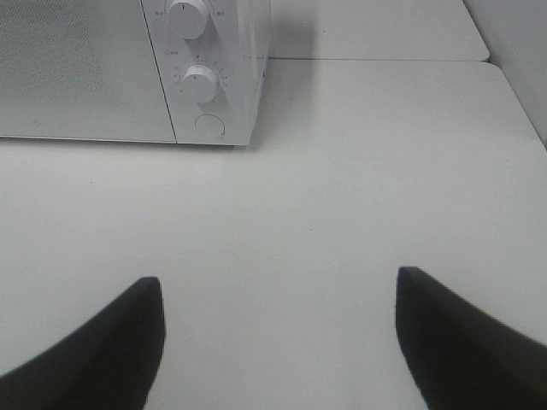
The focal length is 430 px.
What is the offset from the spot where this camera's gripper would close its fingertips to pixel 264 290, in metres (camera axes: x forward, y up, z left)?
(0.288, -0.065, 0.009)

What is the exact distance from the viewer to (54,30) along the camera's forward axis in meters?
0.43

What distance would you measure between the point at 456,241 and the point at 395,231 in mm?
61

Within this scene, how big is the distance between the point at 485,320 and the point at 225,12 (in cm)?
38.6

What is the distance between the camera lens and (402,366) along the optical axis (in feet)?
1.17

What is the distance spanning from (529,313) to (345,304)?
0.533ft

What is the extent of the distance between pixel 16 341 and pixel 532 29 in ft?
2.30

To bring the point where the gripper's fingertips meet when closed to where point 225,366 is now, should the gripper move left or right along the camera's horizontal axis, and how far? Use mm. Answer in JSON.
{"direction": "left", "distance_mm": 41}

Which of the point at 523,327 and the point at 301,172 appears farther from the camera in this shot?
the point at 301,172

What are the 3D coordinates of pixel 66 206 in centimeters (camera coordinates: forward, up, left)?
(49.2, -1.9, 23.7)

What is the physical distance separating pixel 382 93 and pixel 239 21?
28.5cm

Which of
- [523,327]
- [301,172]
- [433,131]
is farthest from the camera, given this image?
[433,131]

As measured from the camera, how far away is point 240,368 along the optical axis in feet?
1.18

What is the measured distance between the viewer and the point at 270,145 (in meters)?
0.56

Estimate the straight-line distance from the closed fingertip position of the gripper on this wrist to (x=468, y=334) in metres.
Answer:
0.05

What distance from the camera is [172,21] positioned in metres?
0.40

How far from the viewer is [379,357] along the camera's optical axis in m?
0.36

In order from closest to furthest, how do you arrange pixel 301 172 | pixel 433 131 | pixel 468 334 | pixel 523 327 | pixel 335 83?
pixel 468 334 < pixel 523 327 < pixel 301 172 < pixel 433 131 < pixel 335 83

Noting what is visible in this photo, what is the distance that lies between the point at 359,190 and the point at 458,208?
0.11 m

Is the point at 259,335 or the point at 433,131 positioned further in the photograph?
the point at 433,131

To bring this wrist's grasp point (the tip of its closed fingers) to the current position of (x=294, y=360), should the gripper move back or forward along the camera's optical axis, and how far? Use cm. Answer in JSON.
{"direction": "forward", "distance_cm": 24.2}

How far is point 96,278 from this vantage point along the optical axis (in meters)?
0.42

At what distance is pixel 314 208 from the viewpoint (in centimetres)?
47.8

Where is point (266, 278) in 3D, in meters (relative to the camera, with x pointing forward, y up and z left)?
(0.417, -0.087, 0.008)

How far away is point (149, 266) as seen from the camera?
43.1 cm

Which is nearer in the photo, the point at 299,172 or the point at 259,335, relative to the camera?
the point at 259,335

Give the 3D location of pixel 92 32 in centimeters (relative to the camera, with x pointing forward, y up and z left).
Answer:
(43.3, 15.8, 18.2)
